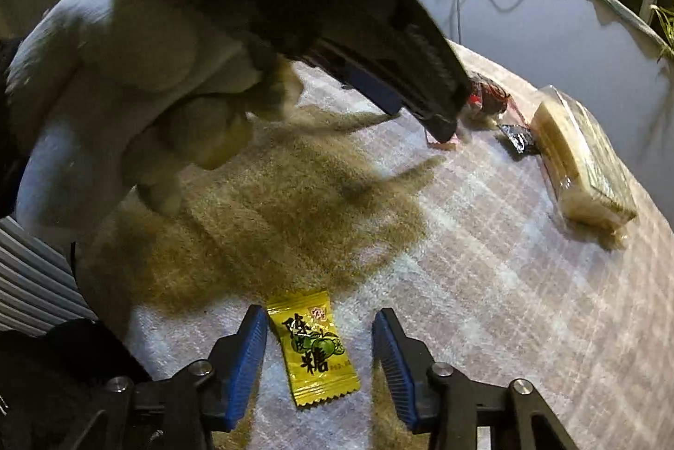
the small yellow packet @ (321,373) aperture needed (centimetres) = 2.4
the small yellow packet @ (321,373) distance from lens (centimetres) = 10.8
